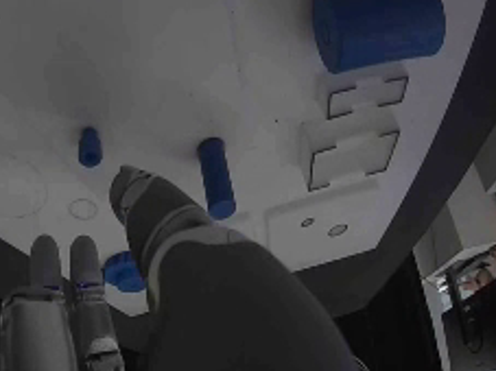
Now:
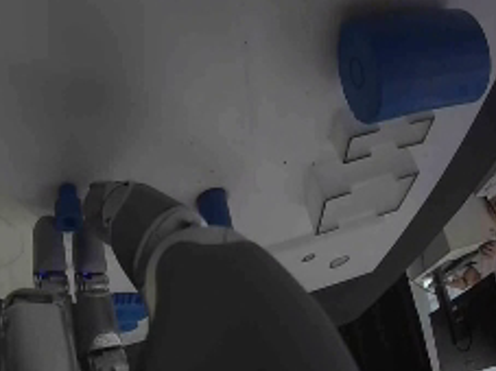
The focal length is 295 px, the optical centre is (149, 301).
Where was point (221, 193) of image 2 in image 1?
[219, 143]
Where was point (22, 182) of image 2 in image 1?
[53, 125]
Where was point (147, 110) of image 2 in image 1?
[155, 65]
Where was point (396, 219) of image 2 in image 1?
[389, 183]
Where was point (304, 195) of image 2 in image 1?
[297, 155]
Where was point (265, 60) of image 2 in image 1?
[250, 27]
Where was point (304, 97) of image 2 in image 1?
[287, 60]
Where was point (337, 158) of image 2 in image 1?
[322, 116]
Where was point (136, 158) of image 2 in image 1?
[146, 107]
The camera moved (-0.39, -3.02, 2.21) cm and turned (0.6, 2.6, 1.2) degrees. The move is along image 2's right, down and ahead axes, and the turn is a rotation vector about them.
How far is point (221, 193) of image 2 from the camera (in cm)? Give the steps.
Same point in image 1: (219, 143)
Lens distortion: too large to triangulate
Estimated depth ≈ 13.8 cm
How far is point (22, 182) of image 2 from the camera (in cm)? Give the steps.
Same point in image 1: (53, 125)
Lens distortion: too large to triangulate
Estimated depth ≈ 11.4 cm
